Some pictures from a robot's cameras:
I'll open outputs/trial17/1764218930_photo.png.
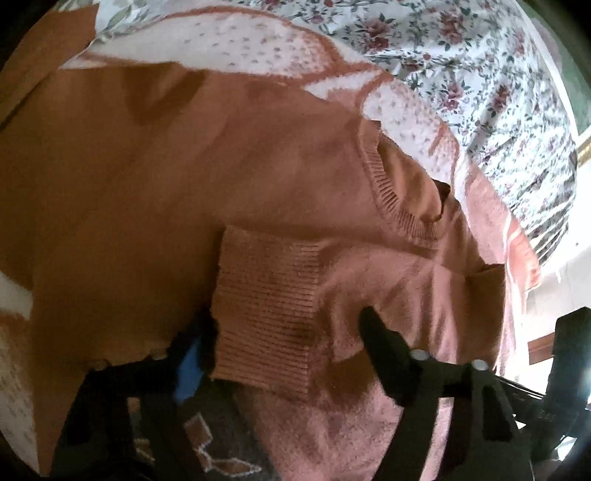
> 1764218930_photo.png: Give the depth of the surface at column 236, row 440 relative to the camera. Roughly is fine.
Approximately 0.09 m
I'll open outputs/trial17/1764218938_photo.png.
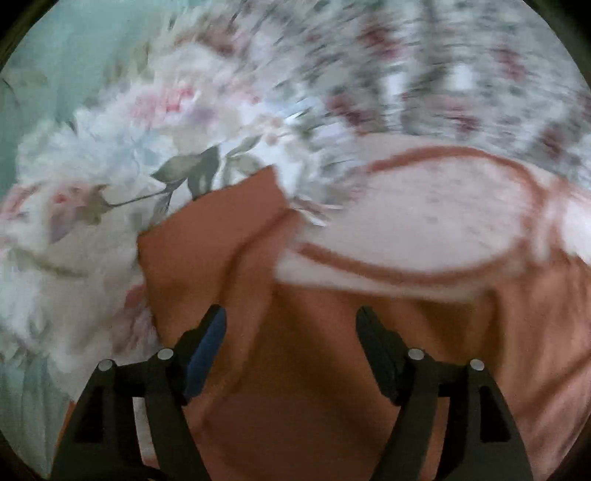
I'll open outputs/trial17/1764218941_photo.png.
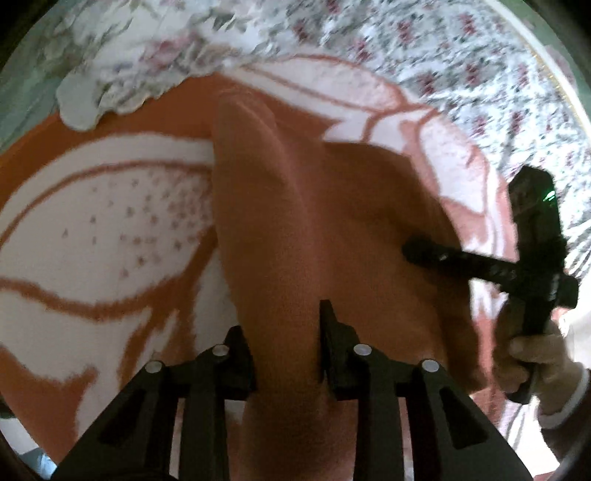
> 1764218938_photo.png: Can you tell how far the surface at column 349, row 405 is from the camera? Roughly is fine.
Approximately 0.11 m
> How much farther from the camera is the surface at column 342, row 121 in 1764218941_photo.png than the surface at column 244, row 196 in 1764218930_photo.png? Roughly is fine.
0.16 m
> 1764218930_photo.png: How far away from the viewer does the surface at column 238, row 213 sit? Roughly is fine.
Approximately 0.13 m
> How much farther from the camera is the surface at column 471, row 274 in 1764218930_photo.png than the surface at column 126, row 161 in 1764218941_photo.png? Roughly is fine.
0.09 m
